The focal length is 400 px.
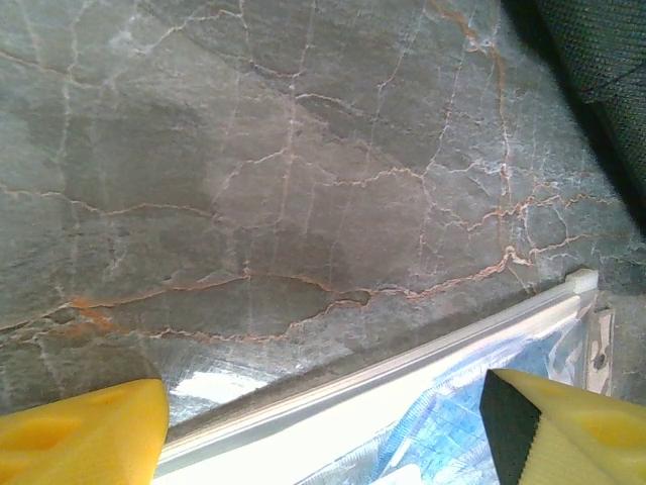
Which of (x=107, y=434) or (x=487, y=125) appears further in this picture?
(x=487, y=125)

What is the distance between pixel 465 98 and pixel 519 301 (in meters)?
0.074

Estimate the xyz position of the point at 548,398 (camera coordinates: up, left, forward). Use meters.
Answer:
(-0.029, -0.043, 0.074)

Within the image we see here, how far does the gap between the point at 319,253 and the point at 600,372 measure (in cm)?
15.1

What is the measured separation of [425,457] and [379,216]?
0.291 ft

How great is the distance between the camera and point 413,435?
0.132 meters

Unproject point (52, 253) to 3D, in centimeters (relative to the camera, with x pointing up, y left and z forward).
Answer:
(-0.2, 5.4, 7.9)

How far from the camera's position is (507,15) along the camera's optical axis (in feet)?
0.370

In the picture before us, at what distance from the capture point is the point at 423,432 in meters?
0.134

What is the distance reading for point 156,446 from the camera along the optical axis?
0.089 metres

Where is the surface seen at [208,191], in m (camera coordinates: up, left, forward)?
(0.012, 0.025, 0.089)

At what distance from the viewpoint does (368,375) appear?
11.9 centimetres

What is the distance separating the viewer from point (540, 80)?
0.123 meters

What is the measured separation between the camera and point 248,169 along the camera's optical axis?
9.2cm

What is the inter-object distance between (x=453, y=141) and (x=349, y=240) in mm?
43

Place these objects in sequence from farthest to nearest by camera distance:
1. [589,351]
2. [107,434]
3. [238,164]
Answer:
[589,351], [238,164], [107,434]

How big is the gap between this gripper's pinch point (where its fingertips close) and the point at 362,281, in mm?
32

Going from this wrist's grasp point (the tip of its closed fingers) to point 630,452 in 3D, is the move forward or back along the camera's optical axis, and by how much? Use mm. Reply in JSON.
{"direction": "back", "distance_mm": 36}

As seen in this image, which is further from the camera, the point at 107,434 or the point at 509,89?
the point at 509,89

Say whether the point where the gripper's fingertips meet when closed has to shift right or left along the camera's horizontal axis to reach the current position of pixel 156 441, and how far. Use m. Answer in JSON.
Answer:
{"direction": "left", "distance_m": 0.038}

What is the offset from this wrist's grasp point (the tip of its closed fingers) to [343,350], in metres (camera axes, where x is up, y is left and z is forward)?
(0.004, -0.006, 0.020)

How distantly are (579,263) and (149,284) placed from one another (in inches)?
5.94

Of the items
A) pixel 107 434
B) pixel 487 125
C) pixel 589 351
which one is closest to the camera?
pixel 107 434

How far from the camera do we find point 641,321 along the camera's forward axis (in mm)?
177

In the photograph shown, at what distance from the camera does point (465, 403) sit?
14.0cm

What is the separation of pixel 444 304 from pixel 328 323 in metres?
0.041

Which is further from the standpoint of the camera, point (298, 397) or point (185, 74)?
point (298, 397)
